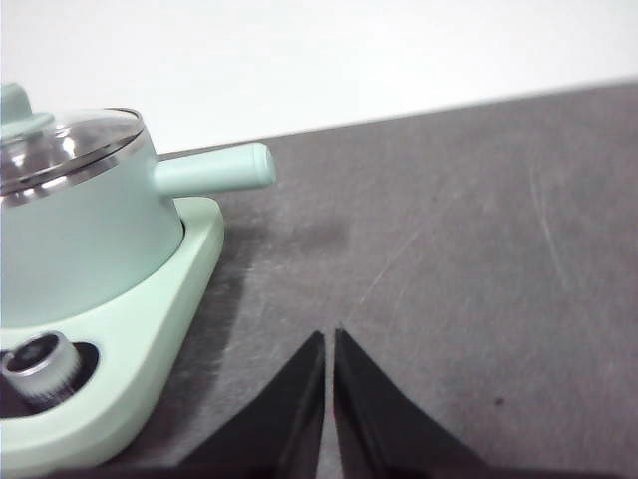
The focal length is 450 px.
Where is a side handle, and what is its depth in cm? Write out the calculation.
Location: (214, 169)
Endpoints: (153, 182), (274, 162)
Apparent size = √((274 − 153)² + (182 − 162)²) = 123 px
Actual size ≈ 8.3 cm
Depth = focal length × actual size / apparent size = 450 × 8.3 / 123 = 30.4 cm
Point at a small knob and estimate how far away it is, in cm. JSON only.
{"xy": [17, 109], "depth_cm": 28.7}
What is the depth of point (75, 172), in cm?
26.2
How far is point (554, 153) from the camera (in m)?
0.482
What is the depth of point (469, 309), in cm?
30.6
